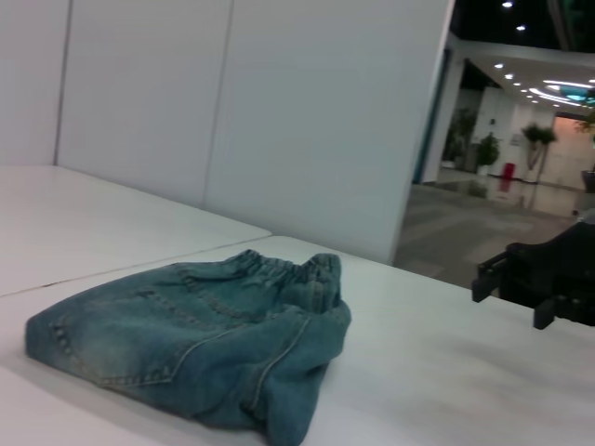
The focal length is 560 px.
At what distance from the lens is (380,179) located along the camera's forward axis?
3.124 feet

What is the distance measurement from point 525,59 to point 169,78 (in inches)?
182.11

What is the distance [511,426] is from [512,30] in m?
5.21

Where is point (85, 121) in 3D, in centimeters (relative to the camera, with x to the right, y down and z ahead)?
(-44.2, -22.5, 122.4)

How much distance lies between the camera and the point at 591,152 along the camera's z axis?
4.59 meters

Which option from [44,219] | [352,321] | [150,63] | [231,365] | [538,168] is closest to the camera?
[231,365]

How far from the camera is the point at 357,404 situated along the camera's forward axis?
0.46m

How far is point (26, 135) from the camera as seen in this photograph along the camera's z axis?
118.4 cm

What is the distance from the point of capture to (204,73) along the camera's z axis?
1082mm

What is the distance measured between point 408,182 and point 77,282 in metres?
0.55

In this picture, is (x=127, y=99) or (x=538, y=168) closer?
(x=127, y=99)

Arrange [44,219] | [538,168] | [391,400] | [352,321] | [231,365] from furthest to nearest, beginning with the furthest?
[538,168] > [44,219] > [352,321] > [391,400] > [231,365]

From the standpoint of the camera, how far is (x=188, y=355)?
0.39 m

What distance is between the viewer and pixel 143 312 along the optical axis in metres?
0.46

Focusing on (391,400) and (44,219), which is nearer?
(391,400)

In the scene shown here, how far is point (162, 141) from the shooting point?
1.15 meters

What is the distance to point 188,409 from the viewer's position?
15.24 inches

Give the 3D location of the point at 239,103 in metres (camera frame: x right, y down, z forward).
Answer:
(-0.097, -0.228, 1.057)

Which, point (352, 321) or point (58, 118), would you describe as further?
point (58, 118)

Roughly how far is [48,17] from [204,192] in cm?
48.1

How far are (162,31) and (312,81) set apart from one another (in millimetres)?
341

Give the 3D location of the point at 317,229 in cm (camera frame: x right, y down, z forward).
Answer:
(4.7, 0.6, 101.5)

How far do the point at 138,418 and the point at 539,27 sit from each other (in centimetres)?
536.8
